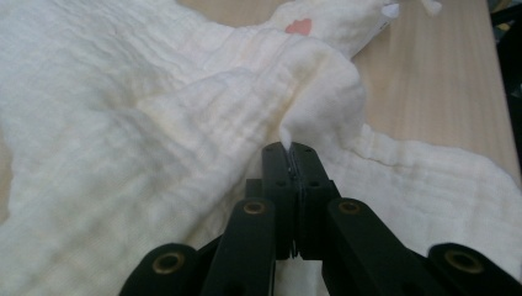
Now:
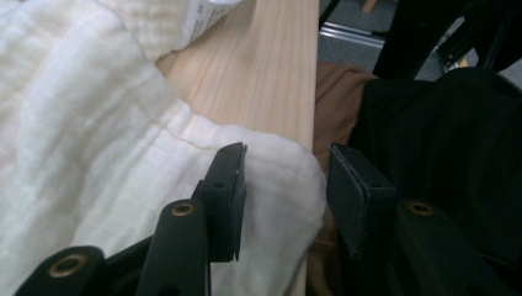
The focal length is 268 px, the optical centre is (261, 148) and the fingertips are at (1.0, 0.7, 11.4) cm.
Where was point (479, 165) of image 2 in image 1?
out of view
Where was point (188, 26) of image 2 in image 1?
[365, 41]
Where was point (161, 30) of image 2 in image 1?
[351, 49]
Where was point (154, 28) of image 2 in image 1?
[348, 49]
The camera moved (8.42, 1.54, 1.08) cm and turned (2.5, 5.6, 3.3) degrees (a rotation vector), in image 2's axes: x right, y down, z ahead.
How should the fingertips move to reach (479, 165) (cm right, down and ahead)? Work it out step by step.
Match in image 1: out of view, so can't triangulate
Depth ≈ 16.3 cm
Right of the camera ≈ 13.4 cm
Down from the camera ≈ 1.1 cm
From the fingertips = (right, down, depth) - fingertips = (13.4, 1.1, 16.3) - (1.0, 0.7, 11.4) = (12.4, 0.4, 4.9) cm
Between the fingers? no
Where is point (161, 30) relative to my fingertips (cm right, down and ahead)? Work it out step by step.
Match in image 1: (351, 49)
Lens distortion: small
With the camera's turn undone = (351, 49) rotated by (-2.5, -5.6, -3.3) degrees = (316, 60)
Disparity in x = 316 - 161 = 155 px
Pixels from centre = 316 - 261 = 55 px
Depth = (focal length · move right - pixels from centre · move ahead) / disparity = (268 · 8.42 - 55 · 1.08) / 155 = (2256.56 - 59.4) / 155 = 2197.16 / 155 = 14.2 cm
Right of the camera = (x - centre x) · depth / focal length = (161 - 261) · 14.2 / 268 = -5.3 cm
Down from the camera = (y - centre y) · depth / focal length = (30 - 148) · 14.2 / 268 = -6.3 cm
From the fingertips = (right, down, depth) - fingertips = (-5.3, -6.3, 14.2) - (1.0, 0.7, 11.4) = (-6.3, -7.0, 2.8) cm
Between the fingers? no
